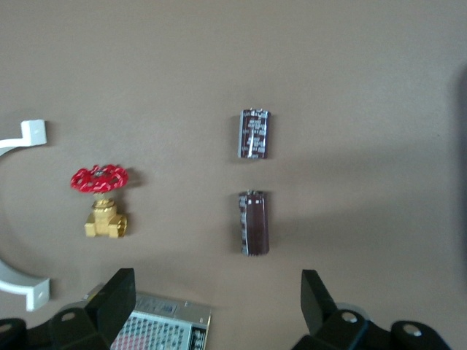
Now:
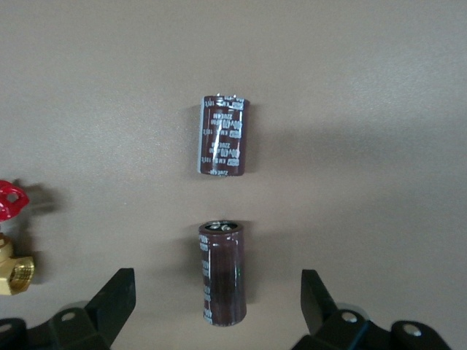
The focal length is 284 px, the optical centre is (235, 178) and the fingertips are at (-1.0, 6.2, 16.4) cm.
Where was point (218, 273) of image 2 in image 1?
[251, 221]
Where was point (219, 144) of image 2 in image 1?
[253, 139]
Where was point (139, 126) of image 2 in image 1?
[198, 129]
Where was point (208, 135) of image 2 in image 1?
[245, 134]
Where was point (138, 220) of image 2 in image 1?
[197, 190]
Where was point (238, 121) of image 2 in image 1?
[264, 125]
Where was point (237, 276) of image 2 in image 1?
[264, 223]
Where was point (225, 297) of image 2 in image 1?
[255, 236]
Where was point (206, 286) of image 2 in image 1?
[243, 230]
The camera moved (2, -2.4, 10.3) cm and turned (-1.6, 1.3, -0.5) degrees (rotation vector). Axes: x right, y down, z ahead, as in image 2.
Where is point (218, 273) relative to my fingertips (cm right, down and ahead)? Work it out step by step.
In image 1: (251, 221)
Lens distortion: small
Corrected for the turn = (251, 221) rotated by (1.6, -1.3, 0.5) degrees = (244, 213)
Disparity in y = 213 - 273 = -60 px
Pixels from centre = 213 - 178 = 35 px
Depth = (focal length * move down - pixels from centre * move ahead) / disparity = (284 * (-2.4) - 35 * 10.3) / (-60) = (-681.6 - 360.5) / (-60) = -1042.1 / (-60) = 17.4 cm
Right of the camera = (x - centre x) * depth / focal length = (218 - 235) * 17.4 / 284 = -1.0 cm
Down from the camera = (y - centre y) * depth / focal length = (273 - 178) * 17.4 / 284 = 5.8 cm
From the fingertips = (right, down, depth) - fingertips = (-1.0, 5.8, 17.4) - (-1.0, 6.2, 16.4) = (0.0, -0.4, 1.0) cm
Between the fingers? maybe
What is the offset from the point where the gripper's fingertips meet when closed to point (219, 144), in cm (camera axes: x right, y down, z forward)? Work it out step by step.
In image 1: (253, 139)
Lens distortion: small
Corrected for the turn = (253, 139) rotated by (1.6, -1.3, 0.5) degrees = (247, 131)
Disparity in x = 247 - 219 = 28 px
Pixels from centre = 247 - 235 = 12 px
Depth = (focal length * move right - pixels from centre * move ahead) / disparity = (284 * 2 - 12 * 10.3) / 28 = (568 - 123.6) / 28 = 444.4 / 28 = 15.9 cm
Right of the camera = (x - centre x) * depth / focal length = (219 - 235) * 15.9 / 284 = -0.9 cm
Down from the camera = (y - centre y) * depth / focal length = (144 - 178) * 15.9 / 284 = -1.9 cm
From the fingertips = (right, down, depth) - fingertips = (-0.9, -1.9, 15.9) - (-1.0, 6.2, 16.4) = (0.1, -8.1, -0.5) cm
Between the fingers? no
